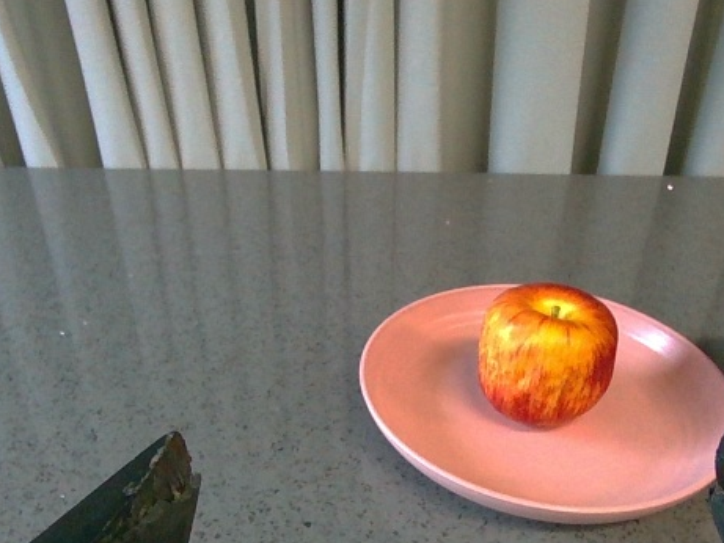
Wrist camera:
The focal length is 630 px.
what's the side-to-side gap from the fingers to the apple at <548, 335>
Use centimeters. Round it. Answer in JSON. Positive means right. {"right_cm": 7}
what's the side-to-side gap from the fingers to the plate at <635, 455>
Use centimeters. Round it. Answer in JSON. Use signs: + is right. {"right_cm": 11}
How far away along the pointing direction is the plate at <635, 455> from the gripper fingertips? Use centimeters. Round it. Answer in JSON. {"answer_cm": 15}
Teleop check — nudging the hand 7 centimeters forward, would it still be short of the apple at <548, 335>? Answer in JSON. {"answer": true}
